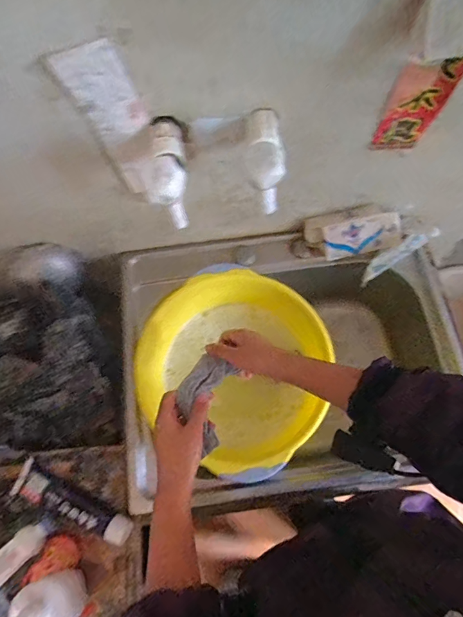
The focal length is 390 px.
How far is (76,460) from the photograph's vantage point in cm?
60.8

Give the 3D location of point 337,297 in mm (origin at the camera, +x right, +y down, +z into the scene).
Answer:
(220, -22, 811)

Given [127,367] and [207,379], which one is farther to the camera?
[127,367]

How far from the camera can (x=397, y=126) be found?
1.651 ft

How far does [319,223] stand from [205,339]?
0.942ft

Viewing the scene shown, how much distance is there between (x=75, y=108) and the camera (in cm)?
40.8

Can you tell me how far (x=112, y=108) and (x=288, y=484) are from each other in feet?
1.706

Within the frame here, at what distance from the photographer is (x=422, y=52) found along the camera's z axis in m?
0.378

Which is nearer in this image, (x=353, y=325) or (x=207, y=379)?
(x=207, y=379)

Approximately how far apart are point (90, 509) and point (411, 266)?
634 millimetres

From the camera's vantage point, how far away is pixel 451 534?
0.505 metres

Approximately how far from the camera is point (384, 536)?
51.4 centimetres

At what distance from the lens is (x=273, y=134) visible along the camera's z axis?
44.2cm

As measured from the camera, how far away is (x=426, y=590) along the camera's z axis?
48.4 centimetres

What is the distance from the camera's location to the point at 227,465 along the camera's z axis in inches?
22.44

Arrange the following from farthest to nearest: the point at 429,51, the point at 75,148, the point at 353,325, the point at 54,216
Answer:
the point at 353,325, the point at 54,216, the point at 75,148, the point at 429,51

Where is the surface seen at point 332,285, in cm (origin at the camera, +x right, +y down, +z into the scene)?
(20.7, -4.7, 80.0)

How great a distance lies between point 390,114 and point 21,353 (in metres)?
0.578

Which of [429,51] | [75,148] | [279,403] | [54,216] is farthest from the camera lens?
[279,403]

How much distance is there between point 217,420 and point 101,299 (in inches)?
11.65

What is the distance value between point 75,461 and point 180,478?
0.265 metres

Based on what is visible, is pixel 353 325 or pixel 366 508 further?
pixel 353 325

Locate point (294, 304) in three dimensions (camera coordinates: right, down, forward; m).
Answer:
(0.104, -0.006, 0.644)
